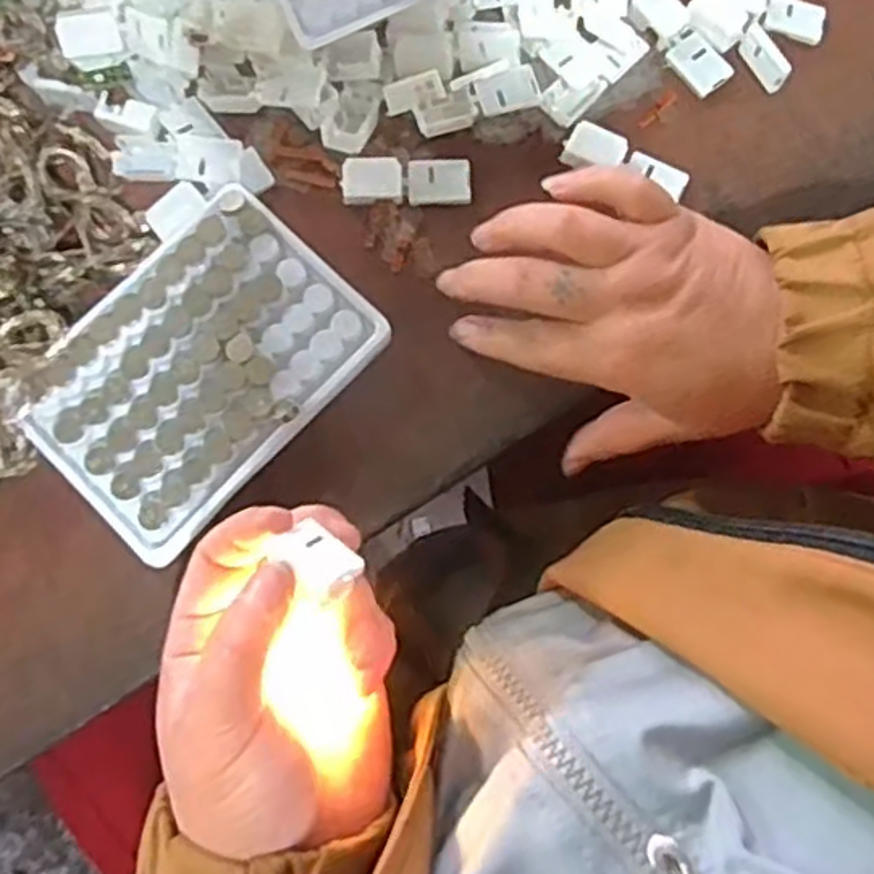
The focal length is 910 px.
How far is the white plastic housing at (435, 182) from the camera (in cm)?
39.5
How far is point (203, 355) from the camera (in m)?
0.361
